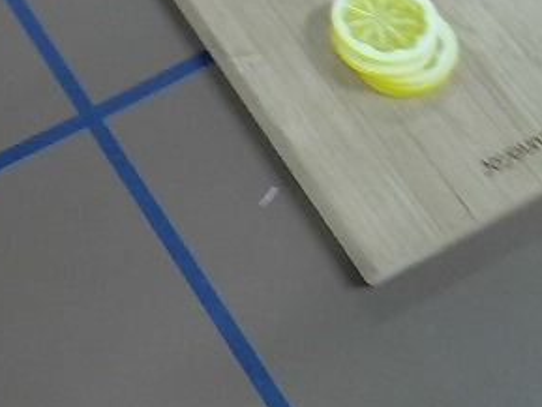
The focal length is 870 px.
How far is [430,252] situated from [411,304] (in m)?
0.029

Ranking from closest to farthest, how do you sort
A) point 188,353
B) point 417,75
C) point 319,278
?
point 188,353 < point 319,278 < point 417,75

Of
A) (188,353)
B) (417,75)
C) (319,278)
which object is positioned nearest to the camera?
(188,353)

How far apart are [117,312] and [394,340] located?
0.470 ft

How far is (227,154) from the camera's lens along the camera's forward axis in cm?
49.3

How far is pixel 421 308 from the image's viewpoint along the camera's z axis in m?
0.460

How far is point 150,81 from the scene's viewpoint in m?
0.509

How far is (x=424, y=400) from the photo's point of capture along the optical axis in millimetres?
440

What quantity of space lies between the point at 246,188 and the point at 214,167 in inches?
0.86

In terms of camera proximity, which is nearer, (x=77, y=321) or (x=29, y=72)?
(x=77, y=321)

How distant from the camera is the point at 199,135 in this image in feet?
1.629

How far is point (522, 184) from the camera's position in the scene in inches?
19.10

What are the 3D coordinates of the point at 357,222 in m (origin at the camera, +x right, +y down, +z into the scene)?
(0.045, 0.010, 0.469)

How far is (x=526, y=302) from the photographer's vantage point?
468mm

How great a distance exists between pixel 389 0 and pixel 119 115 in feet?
0.546

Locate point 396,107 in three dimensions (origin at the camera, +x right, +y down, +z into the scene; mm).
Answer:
(69, -53, 500)

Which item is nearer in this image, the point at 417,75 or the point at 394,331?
the point at 394,331

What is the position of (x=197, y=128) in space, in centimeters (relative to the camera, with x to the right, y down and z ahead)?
(-4.2, -4.3, 49.8)

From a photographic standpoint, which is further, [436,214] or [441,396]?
[436,214]

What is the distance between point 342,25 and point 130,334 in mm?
209

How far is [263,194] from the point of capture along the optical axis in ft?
1.588

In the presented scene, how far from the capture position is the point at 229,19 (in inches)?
20.55

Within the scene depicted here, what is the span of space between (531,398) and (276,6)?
26.1 centimetres
